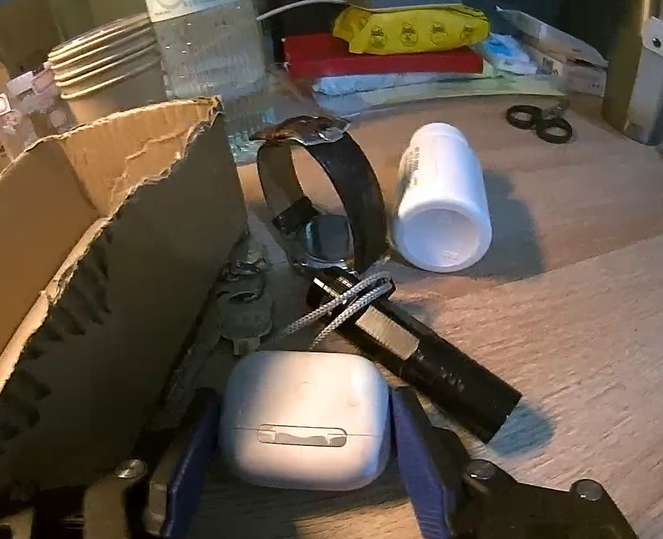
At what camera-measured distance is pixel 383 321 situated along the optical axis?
13.3 centimetres

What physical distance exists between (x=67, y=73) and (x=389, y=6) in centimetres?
24.9

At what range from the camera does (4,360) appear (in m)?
0.14

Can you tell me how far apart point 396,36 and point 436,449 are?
316 millimetres

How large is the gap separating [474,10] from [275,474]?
39.2 centimetres

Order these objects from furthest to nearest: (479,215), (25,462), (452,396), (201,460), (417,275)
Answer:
(417,275) → (479,215) → (452,396) → (201,460) → (25,462)

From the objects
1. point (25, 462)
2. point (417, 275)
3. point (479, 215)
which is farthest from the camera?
point (417, 275)

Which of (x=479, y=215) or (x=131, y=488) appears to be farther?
(x=479, y=215)

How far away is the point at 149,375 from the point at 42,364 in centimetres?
5.1

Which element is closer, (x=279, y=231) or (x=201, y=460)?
(x=201, y=460)

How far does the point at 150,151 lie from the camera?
0.567 feet

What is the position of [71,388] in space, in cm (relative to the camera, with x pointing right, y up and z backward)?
(-6.6, -3.0, -7.8)

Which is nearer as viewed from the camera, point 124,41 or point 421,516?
point 421,516

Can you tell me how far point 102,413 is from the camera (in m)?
0.09

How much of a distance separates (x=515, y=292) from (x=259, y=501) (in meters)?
0.13

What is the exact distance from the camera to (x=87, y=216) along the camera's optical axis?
8.01 inches

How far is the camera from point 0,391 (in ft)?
0.18

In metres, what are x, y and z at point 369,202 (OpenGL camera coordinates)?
(0.015, 0.026, -0.147)

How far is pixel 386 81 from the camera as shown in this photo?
12.31 inches

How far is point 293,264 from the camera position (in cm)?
17.4

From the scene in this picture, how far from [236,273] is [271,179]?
4.6 cm

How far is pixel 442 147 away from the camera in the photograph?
16.7cm

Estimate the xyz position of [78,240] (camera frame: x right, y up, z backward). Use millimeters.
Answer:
(-153, 20, -198)
